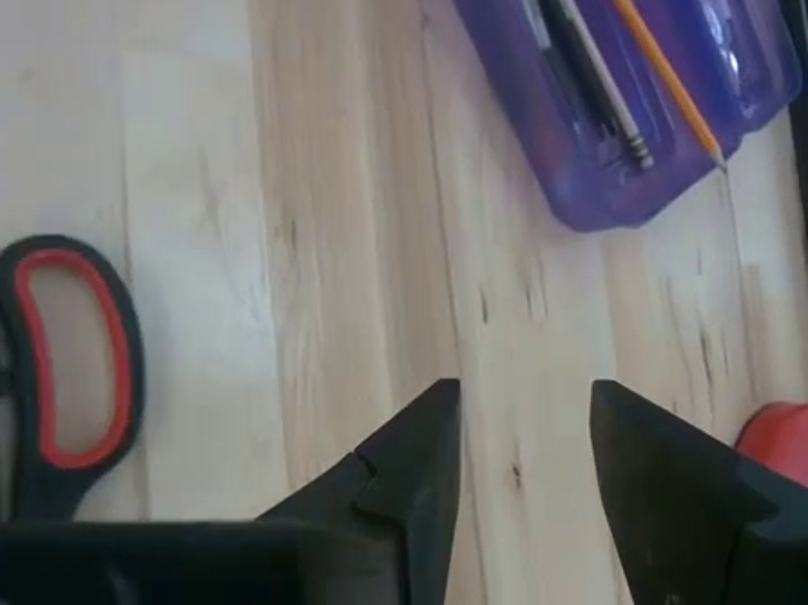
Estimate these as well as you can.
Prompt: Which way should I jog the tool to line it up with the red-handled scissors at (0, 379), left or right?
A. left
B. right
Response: A. left

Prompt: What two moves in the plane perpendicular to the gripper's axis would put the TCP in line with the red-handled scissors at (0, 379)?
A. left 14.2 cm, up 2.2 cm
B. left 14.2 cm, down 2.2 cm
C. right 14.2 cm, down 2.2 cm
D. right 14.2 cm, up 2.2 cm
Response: B. left 14.2 cm, down 2.2 cm

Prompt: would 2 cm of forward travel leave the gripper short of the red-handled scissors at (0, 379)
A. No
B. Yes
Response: B. Yes

